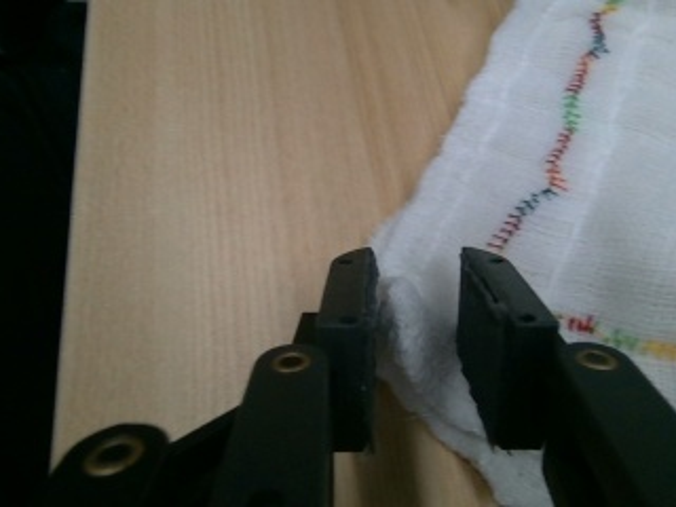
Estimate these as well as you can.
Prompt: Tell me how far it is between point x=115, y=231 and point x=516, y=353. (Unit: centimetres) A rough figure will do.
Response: 11

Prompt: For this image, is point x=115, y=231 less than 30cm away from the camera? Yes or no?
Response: yes

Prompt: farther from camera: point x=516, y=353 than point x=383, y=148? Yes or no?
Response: no

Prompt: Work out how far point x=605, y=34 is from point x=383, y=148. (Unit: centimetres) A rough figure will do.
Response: 9

